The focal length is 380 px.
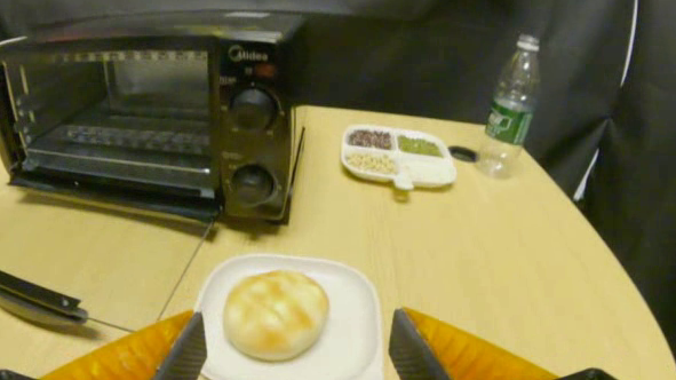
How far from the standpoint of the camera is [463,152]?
22.55 inches

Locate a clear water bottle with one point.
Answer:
(509,108)

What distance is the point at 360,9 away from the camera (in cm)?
64.1

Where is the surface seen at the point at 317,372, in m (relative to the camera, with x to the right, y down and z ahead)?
(-0.011, 0.150, 0.235)

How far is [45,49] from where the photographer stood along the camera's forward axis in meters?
0.245

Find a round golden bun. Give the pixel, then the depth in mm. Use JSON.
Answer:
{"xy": [275, 314], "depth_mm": 228}

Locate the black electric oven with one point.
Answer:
(145,113)

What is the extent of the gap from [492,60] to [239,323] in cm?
75.8

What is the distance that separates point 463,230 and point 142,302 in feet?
1.126

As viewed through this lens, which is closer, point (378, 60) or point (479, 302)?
point (479, 302)

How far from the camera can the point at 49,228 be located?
1.005ft

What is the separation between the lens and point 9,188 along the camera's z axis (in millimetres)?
344

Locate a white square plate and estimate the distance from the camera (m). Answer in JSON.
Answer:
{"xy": [349, 354], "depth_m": 0.252}

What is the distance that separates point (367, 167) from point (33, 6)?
34.09 inches

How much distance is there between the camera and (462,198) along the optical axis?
1.515 feet

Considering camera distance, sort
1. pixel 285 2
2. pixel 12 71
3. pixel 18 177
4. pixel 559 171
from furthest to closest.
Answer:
1. pixel 559 171
2. pixel 285 2
3. pixel 18 177
4. pixel 12 71

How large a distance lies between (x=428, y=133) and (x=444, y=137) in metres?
0.030

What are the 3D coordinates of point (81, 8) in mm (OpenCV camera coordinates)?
(-549, -450, 555)

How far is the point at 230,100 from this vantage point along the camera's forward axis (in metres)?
0.281

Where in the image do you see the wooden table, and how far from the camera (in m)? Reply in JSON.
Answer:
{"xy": [499, 268], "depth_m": 0.353}

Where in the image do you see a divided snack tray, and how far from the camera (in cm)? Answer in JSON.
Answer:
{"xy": [397, 155], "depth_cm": 51.1}

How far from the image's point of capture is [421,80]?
2.383ft
